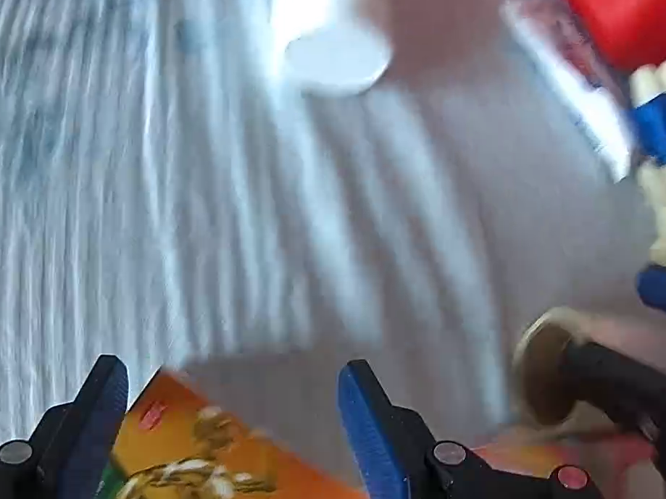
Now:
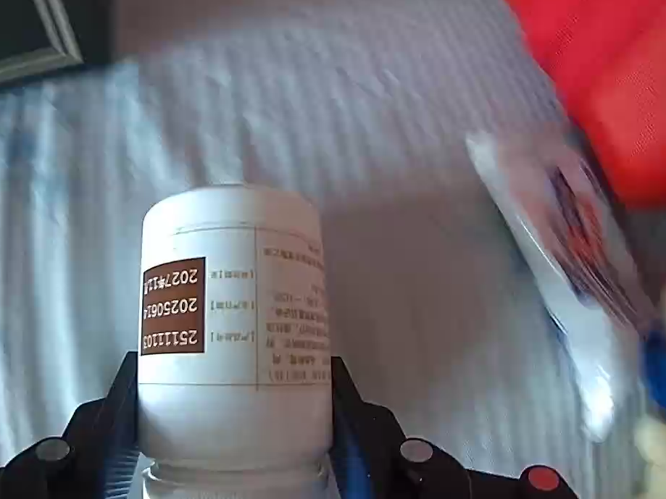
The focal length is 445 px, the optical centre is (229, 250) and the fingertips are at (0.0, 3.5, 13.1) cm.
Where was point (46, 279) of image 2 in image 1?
[249, 6]
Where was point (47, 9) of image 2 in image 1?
out of view
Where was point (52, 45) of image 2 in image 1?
out of view
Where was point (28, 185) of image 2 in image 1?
out of view
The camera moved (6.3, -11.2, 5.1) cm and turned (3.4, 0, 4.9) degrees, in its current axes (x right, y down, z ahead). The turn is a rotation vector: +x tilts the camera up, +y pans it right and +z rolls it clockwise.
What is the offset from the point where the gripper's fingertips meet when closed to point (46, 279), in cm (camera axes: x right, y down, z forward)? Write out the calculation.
Same point in image 1: (249, 6)
Lens distortion: too large to triangulate
Estimated depth ~ 13.9 cm
Right of the camera ~ -6.1 cm
Down from the camera ~ 1.0 cm
Offset = (right, down, depth) - fingertips = (-6.1, 1.0, 13.9) - (0.0, 3.5, 13.1) = (-6.1, -2.5, 0.8) cm
Between the fingers? no
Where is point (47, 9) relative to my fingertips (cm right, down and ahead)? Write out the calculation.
Same point in image 1: out of view, so can't triangulate
Estimated depth ~ 14.7 cm
Right of the camera ~ -7.2 cm
Down from the camera ~ -9.5 cm
Offset = (right, down, depth) - fingertips = (-7.2, -9.5, 14.7) - (0.0, 3.5, 13.1) = (-7.2, -13.0, 1.6) cm
Between the fingers? no
